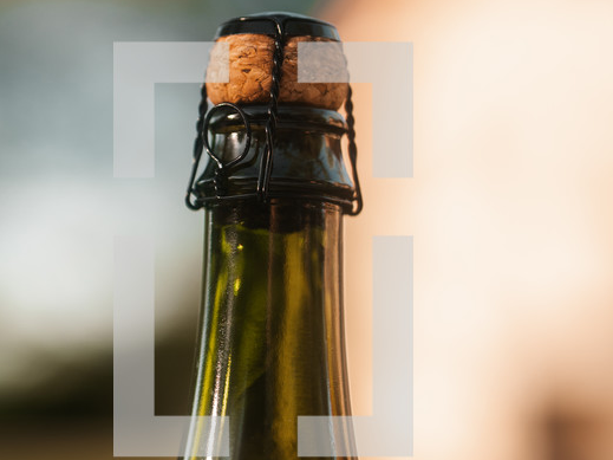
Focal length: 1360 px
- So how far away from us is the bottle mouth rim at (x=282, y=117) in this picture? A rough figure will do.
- 12 in
